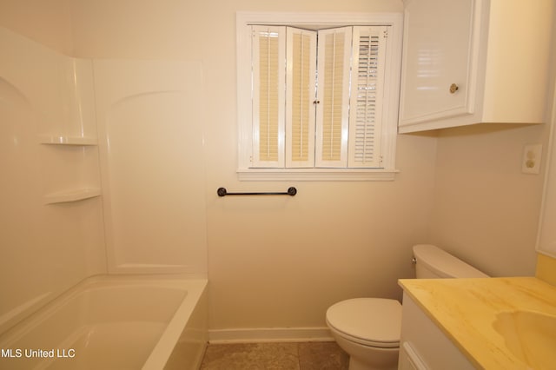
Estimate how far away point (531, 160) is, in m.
0.992
